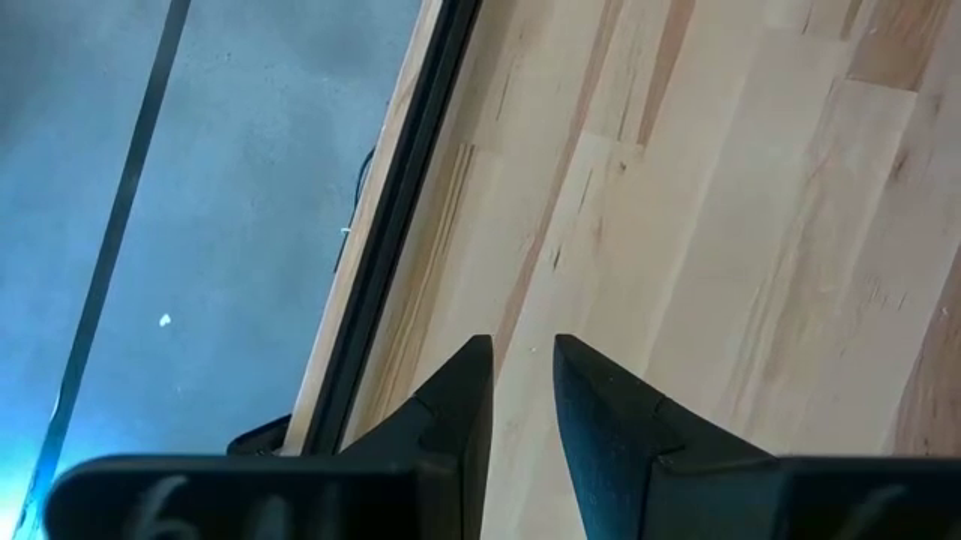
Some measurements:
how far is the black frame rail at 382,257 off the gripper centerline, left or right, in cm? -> My estimate is 8.5 cm to the left.
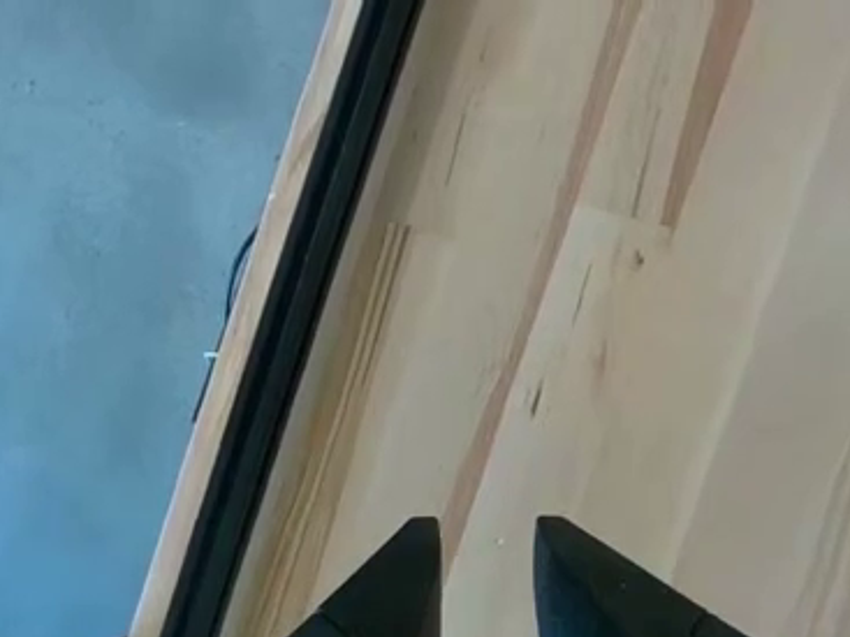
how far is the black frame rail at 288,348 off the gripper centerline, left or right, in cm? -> My estimate is 7.6 cm to the left.
